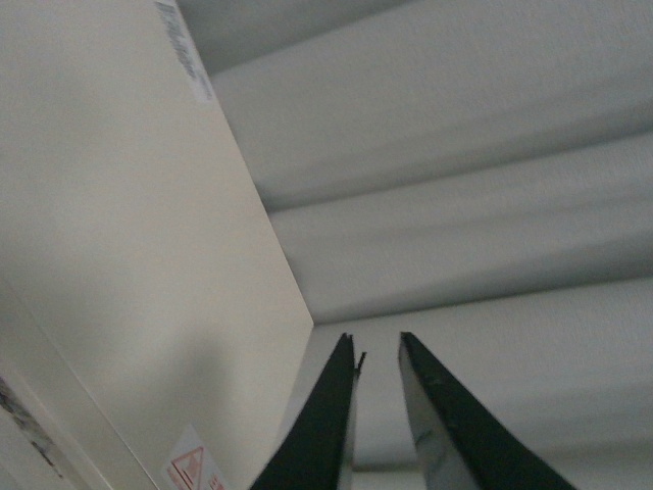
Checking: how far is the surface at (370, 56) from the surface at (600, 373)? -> 25.9cm
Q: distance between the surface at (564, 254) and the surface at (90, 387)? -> 28.5cm
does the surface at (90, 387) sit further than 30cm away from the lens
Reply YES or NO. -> NO
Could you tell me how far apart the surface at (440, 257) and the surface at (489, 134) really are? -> 8.9cm
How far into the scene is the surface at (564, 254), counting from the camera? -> 27.8cm
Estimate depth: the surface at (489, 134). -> 24.8cm
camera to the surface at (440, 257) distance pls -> 28.9cm
